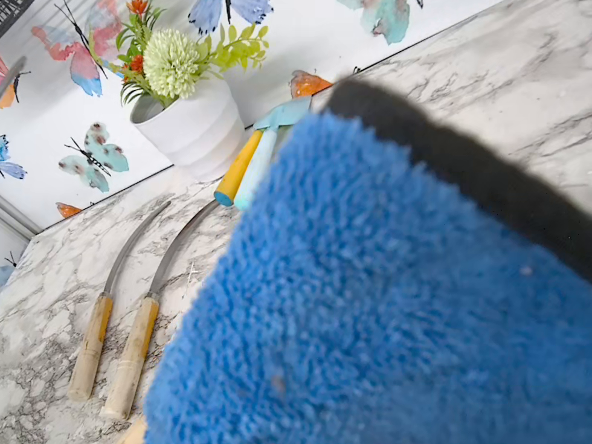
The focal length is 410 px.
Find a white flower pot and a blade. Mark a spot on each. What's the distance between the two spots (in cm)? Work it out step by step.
White flower pot: pixel (195, 130), depth ≈ 47.9 cm
Blade: pixel (114, 272), depth ≈ 54.9 cm
Gap across the image ≈ 19.4 cm
Depth gap = 54.9 − 47.9 = 7.0 cm
Distance = √(gap across the image² + depth gap²) = √(19.4² + 7.0²) = 20.6 cm
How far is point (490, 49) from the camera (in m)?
0.388
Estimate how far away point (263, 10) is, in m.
0.500
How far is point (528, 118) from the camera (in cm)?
32.0
